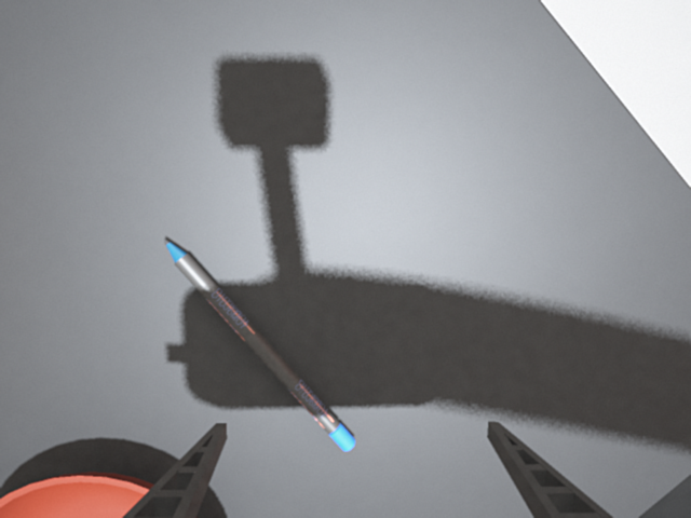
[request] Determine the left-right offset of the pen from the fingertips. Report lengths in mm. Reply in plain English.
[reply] Roughly 43mm left.
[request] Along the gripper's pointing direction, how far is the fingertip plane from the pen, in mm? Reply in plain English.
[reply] The pen: 48mm.
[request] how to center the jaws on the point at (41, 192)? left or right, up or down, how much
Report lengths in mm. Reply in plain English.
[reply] Approximately 139mm left and 87mm up.
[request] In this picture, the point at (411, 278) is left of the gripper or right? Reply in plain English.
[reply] I'm going with right.
